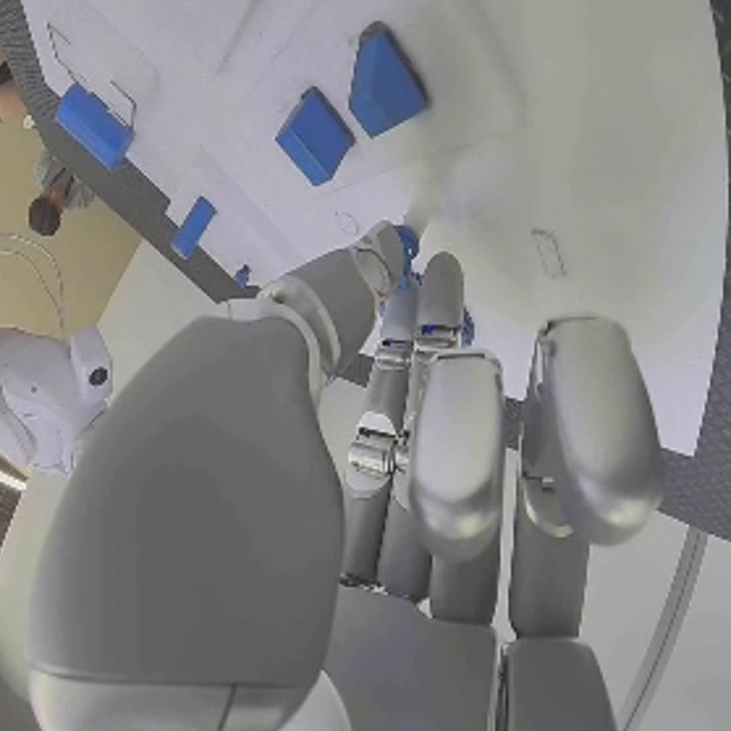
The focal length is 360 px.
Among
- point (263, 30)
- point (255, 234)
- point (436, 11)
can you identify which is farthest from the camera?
point (255, 234)

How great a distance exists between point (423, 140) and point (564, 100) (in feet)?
0.146

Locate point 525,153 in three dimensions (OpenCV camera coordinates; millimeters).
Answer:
(49, -51, 96)

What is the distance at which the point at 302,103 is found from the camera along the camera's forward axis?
10.7 cm

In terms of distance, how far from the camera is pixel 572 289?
128mm

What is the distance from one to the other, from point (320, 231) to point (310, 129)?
94mm

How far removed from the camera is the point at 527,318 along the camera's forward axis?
159mm

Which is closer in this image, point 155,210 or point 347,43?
point 347,43

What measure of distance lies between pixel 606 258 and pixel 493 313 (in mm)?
68

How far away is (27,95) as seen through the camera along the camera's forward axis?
274 mm

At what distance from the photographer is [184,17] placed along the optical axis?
10.3cm

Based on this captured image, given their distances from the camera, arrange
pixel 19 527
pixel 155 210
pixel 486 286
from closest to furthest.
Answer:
pixel 486 286 < pixel 155 210 < pixel 19 527

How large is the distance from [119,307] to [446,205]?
1563mm

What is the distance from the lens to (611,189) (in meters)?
0.088

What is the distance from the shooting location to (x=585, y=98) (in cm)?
7.3

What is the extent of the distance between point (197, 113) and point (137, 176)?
244 millimetres

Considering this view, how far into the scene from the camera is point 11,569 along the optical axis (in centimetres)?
87.1

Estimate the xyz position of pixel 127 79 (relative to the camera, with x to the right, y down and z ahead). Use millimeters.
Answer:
(-119, -122, 136)

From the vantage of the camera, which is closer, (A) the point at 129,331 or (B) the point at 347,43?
(B) the point at 347,43

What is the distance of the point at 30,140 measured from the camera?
1.404 m

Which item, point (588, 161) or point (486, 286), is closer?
point (588, 161)

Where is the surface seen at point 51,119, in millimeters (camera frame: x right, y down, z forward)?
(-406, -274, 311)

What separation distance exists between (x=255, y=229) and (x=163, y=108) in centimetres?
8.7
